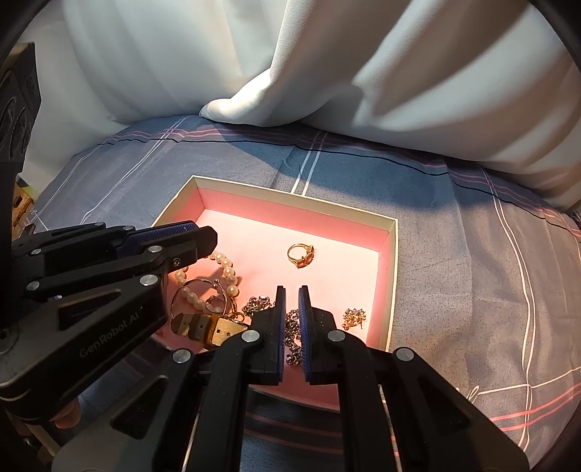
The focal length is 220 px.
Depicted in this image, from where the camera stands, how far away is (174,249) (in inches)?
4.03

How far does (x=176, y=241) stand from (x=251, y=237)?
113 millimetres

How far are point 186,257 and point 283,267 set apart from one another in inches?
4.21

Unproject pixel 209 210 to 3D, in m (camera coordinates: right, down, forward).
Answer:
(-0.090, -0.028, 0.240)

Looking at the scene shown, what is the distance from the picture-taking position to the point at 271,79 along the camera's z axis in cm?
17.0

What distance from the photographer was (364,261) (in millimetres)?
199

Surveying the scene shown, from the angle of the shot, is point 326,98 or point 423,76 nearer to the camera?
point 423,76

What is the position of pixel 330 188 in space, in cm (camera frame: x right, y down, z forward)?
(4.8, -5.5, 25.5)

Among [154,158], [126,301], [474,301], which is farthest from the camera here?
[154,158]

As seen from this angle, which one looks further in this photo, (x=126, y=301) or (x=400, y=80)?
(x=400, y=80)

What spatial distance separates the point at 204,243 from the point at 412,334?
17.1 cm

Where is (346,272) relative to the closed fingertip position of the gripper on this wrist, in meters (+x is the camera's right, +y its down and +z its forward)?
(0.050, -0.003, 0.065)

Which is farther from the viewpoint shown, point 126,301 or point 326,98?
point 326,98

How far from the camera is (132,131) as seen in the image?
42.5cm

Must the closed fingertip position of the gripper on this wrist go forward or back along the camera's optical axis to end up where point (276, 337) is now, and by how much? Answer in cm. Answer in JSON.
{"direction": "back", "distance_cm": 4.6}

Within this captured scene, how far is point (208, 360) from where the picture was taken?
0.229 feet

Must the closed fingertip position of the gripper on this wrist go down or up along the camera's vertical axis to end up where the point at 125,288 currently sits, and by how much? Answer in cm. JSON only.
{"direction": "up", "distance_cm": 1.9}

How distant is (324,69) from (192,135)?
0.941 ft

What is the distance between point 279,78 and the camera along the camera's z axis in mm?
167

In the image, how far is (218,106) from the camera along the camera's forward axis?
28.9 cm

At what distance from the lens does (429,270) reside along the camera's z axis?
18.2 centimetres

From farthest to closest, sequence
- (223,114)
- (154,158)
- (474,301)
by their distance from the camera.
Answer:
(154,158) → (223,114) → (474,301)

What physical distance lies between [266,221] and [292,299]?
8.4 cm

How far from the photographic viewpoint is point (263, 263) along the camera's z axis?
7.95 inches

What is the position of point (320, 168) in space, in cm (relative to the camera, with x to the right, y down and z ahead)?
(4.0, -8.5, 27.7)

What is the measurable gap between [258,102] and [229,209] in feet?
0.39

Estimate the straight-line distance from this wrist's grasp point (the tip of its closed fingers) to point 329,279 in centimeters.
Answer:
7.0
